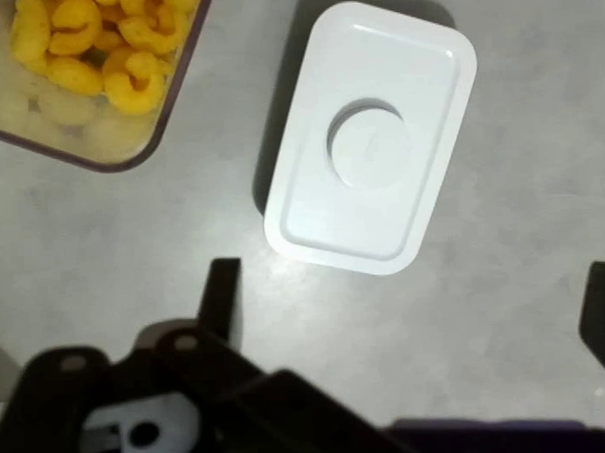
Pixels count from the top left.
Find the true width of the round button. Measure in centimetres. No need to be exact.
Answer:
5 cm
Set the gripper width for the white lid at (x=385, y=82): how wide is it? Measure in centimetres. No need to be exact.
Answer:
11 cm
What's your best estimate of how long the white lid at (x=385, y=82) is? Measure in centimetres. No need to be exact.
Answer:
16 cm
In this picture, how far from the camera is the white lid at (x=385, y=82)? Measure in centimetres. No need to be exact.
Answer:
38 cm
Along the viewing direction, how far away is the round button? Measure in centimetres. No need to be exact.
Answer:
39 cm
What's the as-the-crow-flies distance from the white lid at (x=385, y=82) to the round button at (x=370, y=142)? Measure in centimetres. No need to be exact.
Answer:
4 cm
